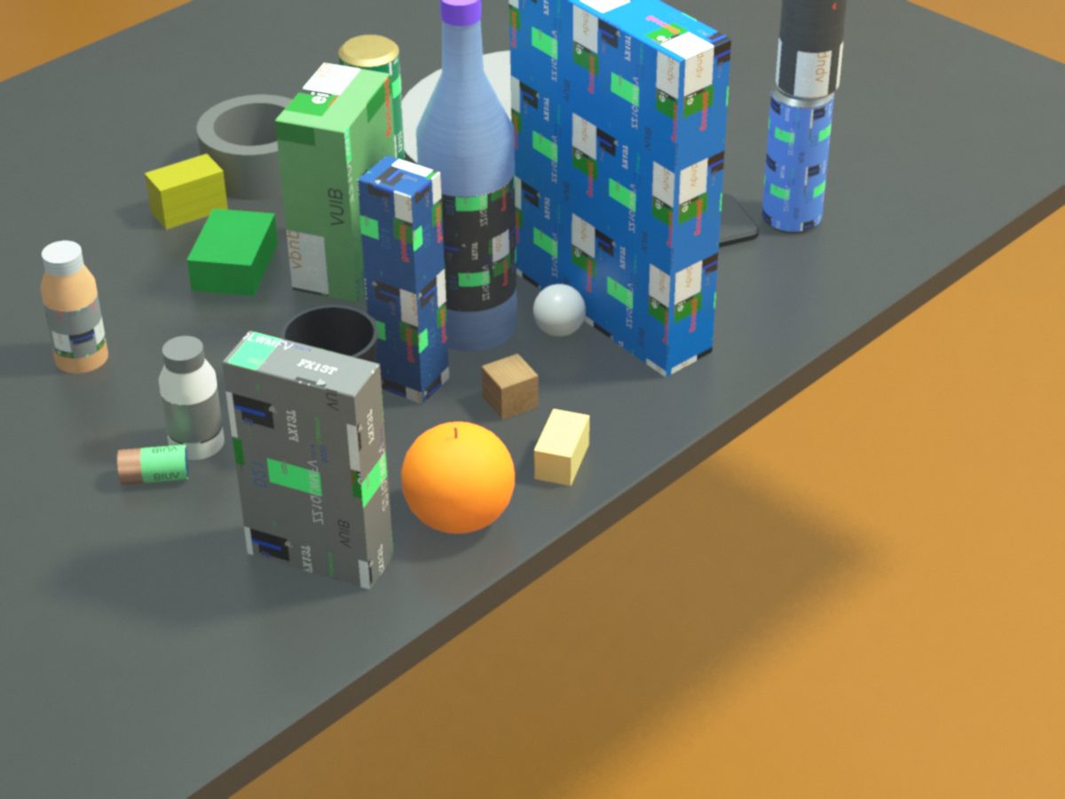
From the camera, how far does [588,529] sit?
1.473 m

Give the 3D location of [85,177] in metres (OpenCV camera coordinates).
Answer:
(-0.413, -0.205, 1.830)

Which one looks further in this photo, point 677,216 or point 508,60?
point 508,60

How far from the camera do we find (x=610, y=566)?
2.393 meters

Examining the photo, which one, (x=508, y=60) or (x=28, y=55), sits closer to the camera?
(x=508, y=60)

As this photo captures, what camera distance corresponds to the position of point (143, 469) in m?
1.479

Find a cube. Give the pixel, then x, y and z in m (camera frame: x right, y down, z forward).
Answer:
[509, 386], at (-0.018, -0.010, 1.533)

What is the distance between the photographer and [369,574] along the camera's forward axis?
4.577 feet

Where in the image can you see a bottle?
[190,399]

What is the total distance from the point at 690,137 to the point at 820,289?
0.275 metres

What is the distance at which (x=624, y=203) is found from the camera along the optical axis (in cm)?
153.5

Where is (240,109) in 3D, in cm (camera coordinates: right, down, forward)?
(-27.0, -26.9, 183.8)

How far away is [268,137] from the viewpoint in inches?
73.26

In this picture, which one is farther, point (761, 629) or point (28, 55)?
point (28, 55)

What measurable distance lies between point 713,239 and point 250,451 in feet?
1.348

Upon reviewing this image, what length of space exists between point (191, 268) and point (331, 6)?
51.7 cm

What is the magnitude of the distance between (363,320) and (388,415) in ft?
0.298

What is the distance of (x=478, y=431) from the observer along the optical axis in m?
1.426

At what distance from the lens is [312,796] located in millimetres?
2121
